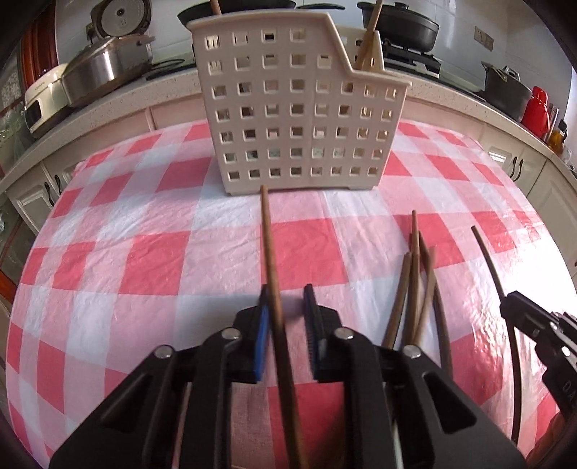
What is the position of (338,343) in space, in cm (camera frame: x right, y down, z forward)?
(1.9, 3.9, 7.4)

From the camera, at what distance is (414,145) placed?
0.887ft

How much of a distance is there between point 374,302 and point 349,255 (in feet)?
0.125

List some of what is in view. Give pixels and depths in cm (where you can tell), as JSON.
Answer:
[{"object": "red-checked tablecloth", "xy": [145, 216], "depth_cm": 18.0}, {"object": "rice cooker", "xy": [108, 68]}, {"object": "red flask", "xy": [536, 108]}, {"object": "cream slotted basket", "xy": [295, 108], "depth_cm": 13.2}, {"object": "brown chopstick", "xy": [269, 246], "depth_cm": 15.1}]

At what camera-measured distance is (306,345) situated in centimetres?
11.4

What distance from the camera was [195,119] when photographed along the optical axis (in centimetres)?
31.5

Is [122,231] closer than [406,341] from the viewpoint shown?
No

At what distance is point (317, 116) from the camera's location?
0.138m

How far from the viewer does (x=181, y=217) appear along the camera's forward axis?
0.177m

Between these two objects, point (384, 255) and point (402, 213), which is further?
point (402, 213)

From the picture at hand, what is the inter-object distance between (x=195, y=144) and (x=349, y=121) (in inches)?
8.41

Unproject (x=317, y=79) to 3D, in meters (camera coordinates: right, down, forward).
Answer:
(0.019, -0.101, 0.116)

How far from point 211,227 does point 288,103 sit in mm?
108

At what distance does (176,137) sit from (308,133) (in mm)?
245

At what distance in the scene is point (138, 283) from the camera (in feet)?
0.447

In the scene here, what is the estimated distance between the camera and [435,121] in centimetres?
33.7

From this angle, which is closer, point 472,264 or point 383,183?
point 472,264

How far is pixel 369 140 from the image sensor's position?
0.504ft
